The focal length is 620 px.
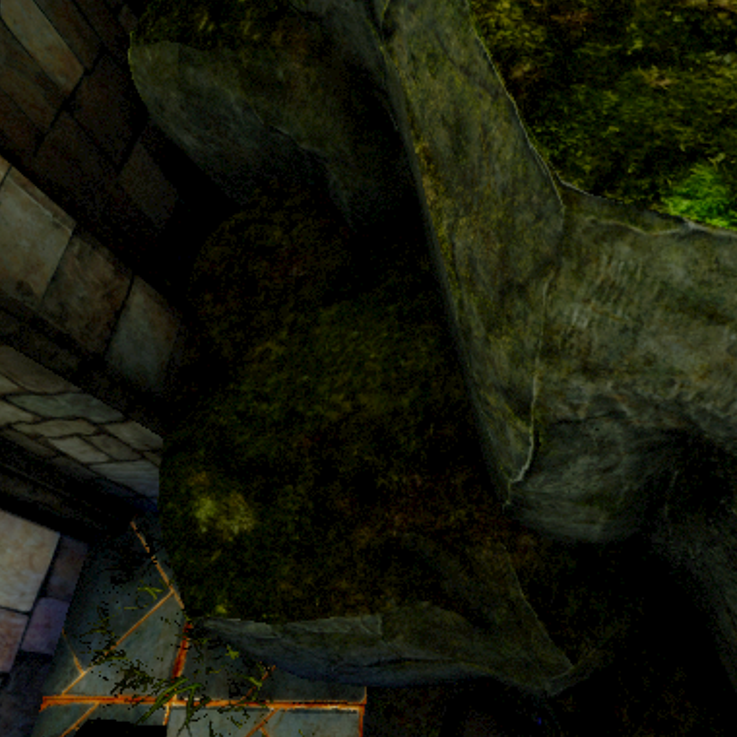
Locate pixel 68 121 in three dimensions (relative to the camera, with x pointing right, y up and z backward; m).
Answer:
(-2.05, 1.74, -4.53)

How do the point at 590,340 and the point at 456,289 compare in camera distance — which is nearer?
the point at 590,340

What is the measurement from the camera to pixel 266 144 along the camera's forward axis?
3.54 meters

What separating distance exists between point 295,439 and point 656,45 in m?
2.07

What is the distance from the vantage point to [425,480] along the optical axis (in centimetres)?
268

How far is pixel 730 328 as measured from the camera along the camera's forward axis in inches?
52.2

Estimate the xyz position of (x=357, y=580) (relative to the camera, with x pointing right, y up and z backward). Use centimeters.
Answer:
(-3, -89, -269)

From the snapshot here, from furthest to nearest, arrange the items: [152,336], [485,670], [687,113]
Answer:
[152,336] → [485,670] → [687,113]

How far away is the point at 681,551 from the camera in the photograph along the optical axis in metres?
2.29

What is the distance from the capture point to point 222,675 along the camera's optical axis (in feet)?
12.6

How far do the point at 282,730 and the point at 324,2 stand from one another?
145 inches

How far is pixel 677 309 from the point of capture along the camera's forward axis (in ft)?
4.46

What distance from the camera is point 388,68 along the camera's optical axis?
2.58 meters

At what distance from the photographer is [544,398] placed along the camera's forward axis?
5.67 ft

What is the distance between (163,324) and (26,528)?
172 cm

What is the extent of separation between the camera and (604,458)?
190 cm

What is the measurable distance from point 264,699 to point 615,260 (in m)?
3.33

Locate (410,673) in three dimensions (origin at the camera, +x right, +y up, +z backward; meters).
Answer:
(0.22, -1.46, -3.05)

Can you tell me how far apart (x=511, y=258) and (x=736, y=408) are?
2.24 feet

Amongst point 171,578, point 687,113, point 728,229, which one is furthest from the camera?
point 171,578

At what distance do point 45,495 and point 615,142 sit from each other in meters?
3.69

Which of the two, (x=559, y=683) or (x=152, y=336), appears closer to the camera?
(x=559, y=683)

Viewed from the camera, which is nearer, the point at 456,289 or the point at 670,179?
the point at 670,179
